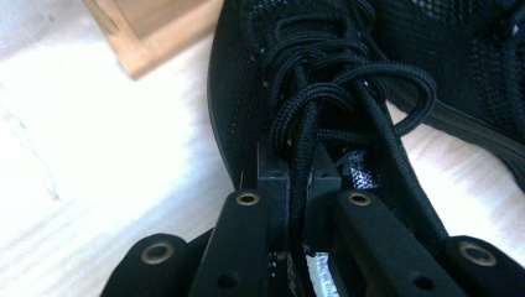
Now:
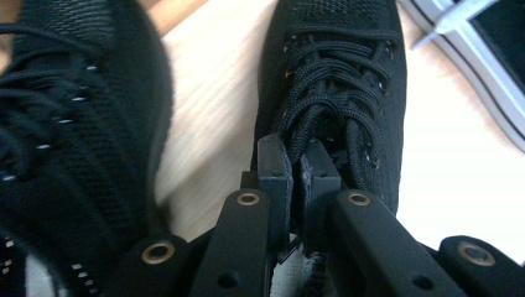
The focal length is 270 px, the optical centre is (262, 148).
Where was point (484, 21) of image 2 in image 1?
out of view
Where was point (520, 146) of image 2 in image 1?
out of view
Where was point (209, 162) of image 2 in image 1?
hidden
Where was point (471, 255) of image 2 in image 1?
on the gripper
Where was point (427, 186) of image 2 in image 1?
out of view
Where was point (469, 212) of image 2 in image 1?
out of view
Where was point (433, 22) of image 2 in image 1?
out of view
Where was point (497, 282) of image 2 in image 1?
on the gripper
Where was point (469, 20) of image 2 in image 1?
out of view
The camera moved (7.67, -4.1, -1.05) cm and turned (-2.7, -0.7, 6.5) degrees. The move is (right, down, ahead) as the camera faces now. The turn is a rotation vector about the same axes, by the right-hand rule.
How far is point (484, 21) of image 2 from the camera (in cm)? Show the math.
Match in image 1: out of view, so can't triangulate
Depth by eye ≈ 17.4 cm
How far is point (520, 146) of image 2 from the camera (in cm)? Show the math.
Match in image 1: out of view, so can't triangulate
Depth by eye ≈ 19.0 cm
